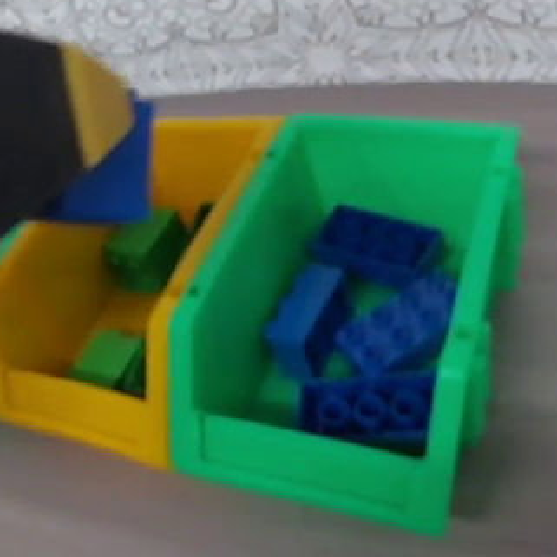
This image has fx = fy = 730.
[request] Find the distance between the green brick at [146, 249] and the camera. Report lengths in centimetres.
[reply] 38.9 cm
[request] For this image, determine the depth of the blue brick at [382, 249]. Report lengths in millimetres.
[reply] 369 mm
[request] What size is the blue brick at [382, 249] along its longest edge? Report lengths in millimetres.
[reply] 65 mm
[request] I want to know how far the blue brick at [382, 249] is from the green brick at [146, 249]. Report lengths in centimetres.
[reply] 13.1 cm
